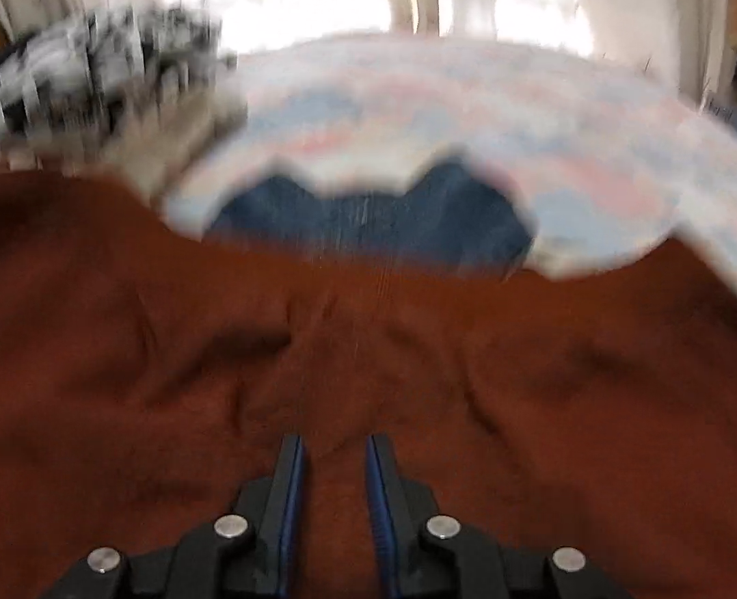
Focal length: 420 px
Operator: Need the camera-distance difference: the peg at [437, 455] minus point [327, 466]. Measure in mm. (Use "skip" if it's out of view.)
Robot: skip
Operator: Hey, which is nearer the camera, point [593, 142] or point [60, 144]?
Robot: point [60, 144]
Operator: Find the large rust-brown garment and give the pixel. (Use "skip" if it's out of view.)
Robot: [470, 360]
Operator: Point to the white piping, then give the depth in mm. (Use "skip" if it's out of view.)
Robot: skip
